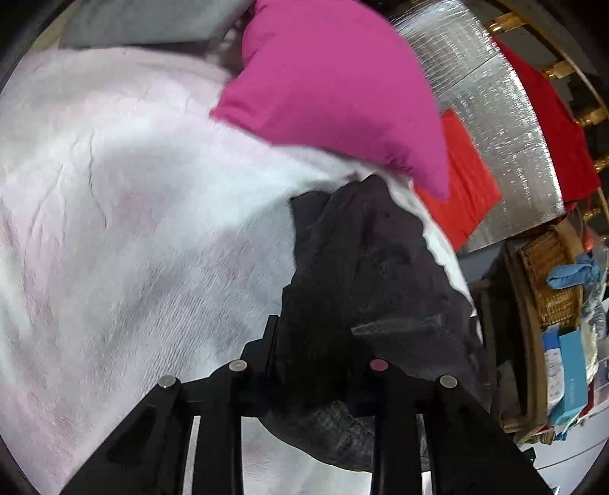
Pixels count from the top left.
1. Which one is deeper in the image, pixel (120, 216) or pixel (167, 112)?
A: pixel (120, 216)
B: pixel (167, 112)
B
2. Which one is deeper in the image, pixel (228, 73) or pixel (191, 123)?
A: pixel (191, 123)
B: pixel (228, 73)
B
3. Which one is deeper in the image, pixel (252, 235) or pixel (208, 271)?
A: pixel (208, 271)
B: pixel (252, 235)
B
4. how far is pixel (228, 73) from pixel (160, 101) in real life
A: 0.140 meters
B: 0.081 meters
A
